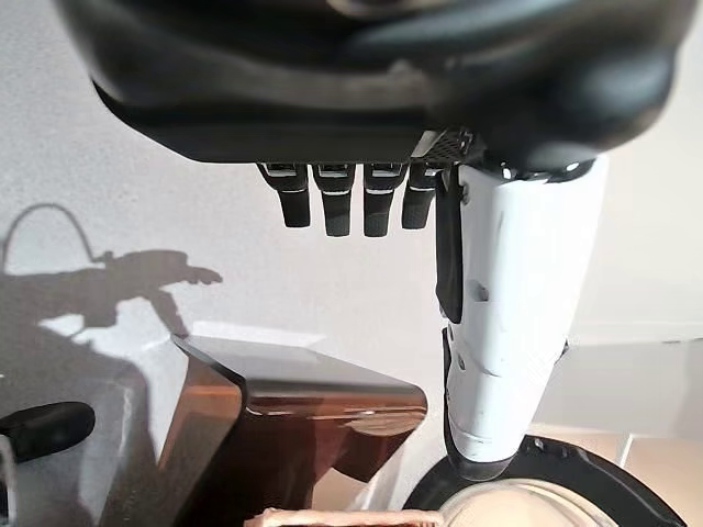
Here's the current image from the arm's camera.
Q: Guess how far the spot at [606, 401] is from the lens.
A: 113.7 centimeters.
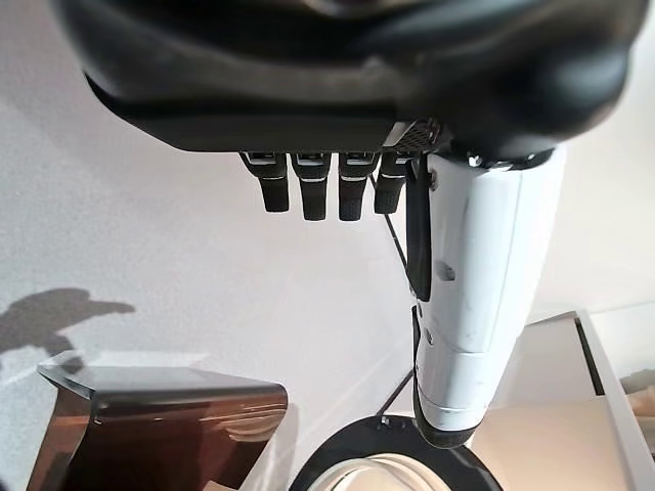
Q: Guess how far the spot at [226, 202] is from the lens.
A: 98.5 centimeters.
